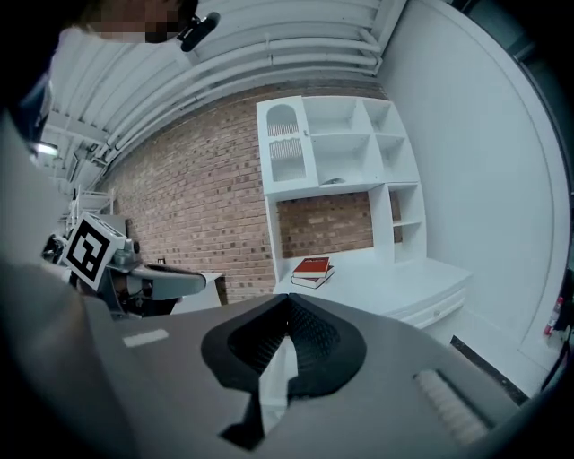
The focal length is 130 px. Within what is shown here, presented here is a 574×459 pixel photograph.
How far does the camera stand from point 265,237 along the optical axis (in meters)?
1.036

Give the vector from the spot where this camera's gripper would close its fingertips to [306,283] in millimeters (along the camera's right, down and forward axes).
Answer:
(89, 225, 533)

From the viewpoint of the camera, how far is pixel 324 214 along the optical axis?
996mm

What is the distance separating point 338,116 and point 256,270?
54.32 inches

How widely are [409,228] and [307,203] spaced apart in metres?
0.777

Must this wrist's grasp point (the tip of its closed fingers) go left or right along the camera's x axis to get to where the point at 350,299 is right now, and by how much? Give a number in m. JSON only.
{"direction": "right", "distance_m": 0.247}

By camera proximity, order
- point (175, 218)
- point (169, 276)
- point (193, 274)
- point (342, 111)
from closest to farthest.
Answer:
1. point (169, 276)
2. point (193, 274)
3. point (342, 111)
4. point (175, 218)

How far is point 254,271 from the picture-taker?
1.051 m

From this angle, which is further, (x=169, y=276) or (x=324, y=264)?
(x=324, y=264)

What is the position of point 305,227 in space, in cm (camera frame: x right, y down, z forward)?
(11.8, -0.2, 101.1)

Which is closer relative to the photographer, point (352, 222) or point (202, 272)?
point (352, 222)

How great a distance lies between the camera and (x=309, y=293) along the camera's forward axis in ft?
1.898

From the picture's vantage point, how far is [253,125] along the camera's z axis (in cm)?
100.4

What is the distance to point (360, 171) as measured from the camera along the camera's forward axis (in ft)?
2.918

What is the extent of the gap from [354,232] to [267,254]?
0.694 meters

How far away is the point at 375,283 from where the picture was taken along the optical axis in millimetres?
547

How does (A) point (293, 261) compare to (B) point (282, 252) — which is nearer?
(A) point (293, 261)

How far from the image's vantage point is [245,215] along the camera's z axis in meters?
1.040

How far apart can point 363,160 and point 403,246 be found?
28.08 inches

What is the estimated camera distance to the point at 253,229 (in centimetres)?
104.0

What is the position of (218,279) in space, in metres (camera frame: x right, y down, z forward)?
(-0.633, 0.460, 1.080)

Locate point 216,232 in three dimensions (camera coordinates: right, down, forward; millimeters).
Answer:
(-618, 43, 1065)

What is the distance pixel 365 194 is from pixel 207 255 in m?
1.416

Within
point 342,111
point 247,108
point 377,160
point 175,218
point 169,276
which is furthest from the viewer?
point 175,218

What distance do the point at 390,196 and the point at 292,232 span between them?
0.838 meters

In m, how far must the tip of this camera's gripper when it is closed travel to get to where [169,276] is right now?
0.131

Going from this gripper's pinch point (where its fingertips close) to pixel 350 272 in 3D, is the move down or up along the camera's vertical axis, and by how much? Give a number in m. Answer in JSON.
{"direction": "down", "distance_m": 0.208}
